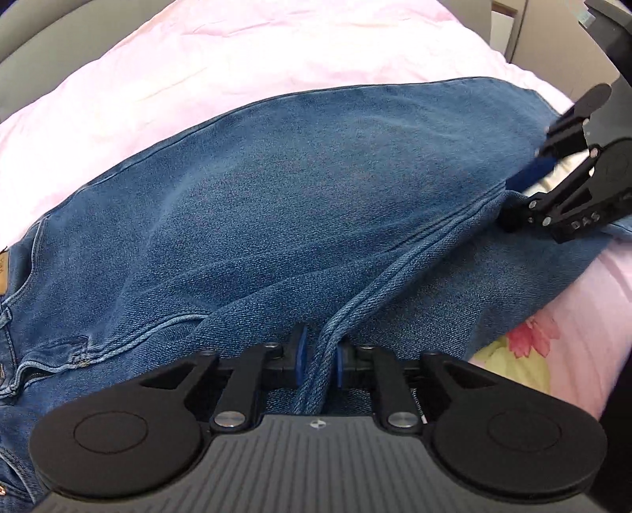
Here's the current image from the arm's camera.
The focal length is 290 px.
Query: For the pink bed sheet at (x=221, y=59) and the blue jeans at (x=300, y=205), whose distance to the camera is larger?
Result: The pink bed sheet.
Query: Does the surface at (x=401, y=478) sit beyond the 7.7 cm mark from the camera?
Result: No.
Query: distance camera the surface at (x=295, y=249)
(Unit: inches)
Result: 6.7 in.
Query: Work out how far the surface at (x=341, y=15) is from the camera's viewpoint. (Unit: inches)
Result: 18.5 in.
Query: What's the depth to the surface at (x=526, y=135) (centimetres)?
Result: 25.7 cm.
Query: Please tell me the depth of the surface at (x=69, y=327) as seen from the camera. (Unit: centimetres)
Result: 14.6 cm.
